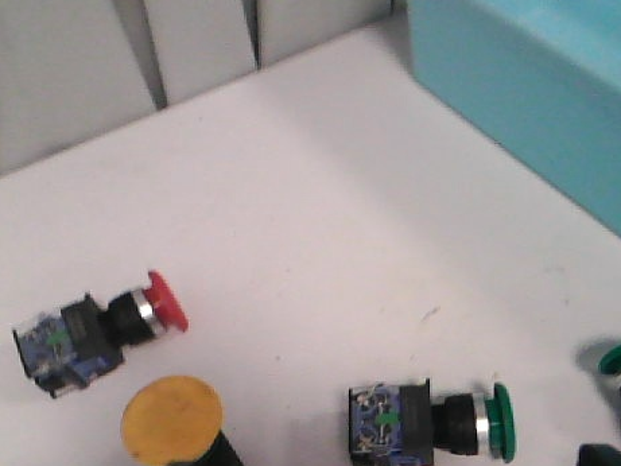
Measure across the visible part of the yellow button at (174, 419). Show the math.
Physical size ≈ 3.4 cm
Edge pixels: (122, 430), (221, 410)
Size in pixels = √((221 − 122)² + (430 − 410)²) = 101 px
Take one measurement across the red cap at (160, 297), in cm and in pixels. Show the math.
Physical size ≈ 2.9 cm
Edge pixels: (148, 275), (178, 328)
Size in pixels = √((178 − 148)² + (328 − 275)²) = 61 px
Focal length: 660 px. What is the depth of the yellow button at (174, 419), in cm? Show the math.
Depth = focal length × physical size ÷ size in pixels = 660 × 3.4 ÷ 101 = 22.2 cm
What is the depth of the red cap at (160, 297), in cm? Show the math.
Depth = focal length × physical size ÷ size in pixels = 660 × 2.9 ÷ 61 = 31.4 cm
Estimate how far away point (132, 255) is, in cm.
35.5
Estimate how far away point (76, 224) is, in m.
0.364
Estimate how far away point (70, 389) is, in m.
0.312
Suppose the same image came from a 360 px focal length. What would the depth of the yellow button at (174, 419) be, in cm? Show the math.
Depth = focal length × physical size ÷ size in pixels = 360 × 3.4 ÷ 101 = 12.1 cm
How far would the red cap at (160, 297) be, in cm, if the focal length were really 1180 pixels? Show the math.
Depth = focal length × physical size ÷ size in pixels = 1180 × 2.9 ÷ 61 = 56.1 cm
